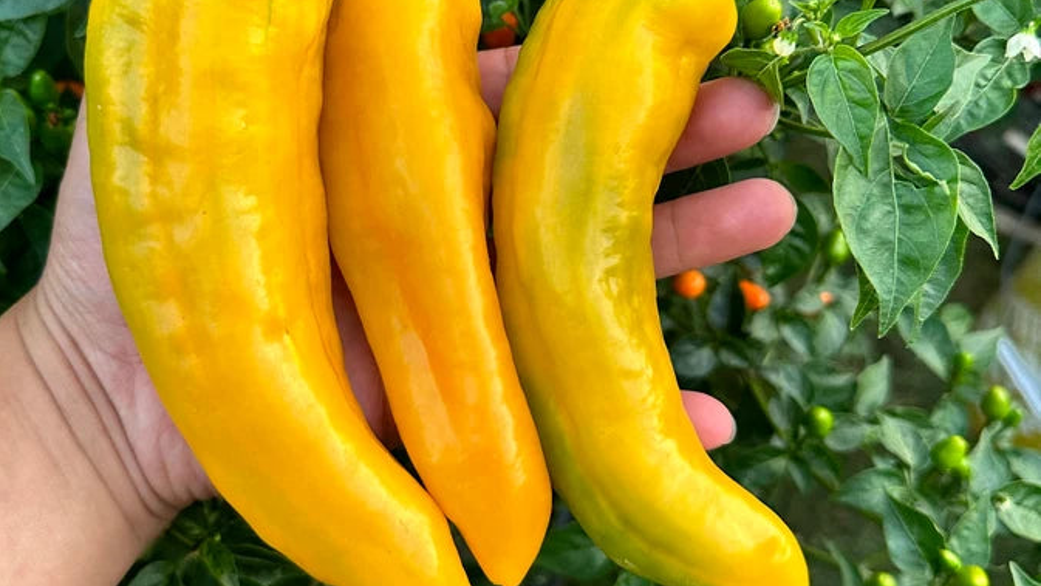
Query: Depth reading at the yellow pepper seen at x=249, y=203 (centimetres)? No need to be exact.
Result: ~35 cm
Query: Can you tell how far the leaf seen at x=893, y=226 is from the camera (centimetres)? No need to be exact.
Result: ~34 cm
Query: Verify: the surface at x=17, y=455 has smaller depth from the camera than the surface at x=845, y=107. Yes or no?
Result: No
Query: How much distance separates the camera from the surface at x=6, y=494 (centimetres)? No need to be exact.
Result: ~41 cm
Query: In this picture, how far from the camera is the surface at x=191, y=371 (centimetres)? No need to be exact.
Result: ~36 cm
